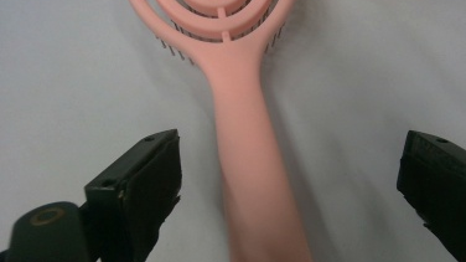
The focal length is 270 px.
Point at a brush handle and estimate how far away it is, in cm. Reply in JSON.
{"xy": [269, 245], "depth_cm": 8.4}
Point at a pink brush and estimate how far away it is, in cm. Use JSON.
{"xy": [227, 15], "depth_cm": 10.7}
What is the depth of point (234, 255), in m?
0.086
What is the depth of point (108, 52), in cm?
13.2
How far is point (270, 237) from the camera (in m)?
0.085
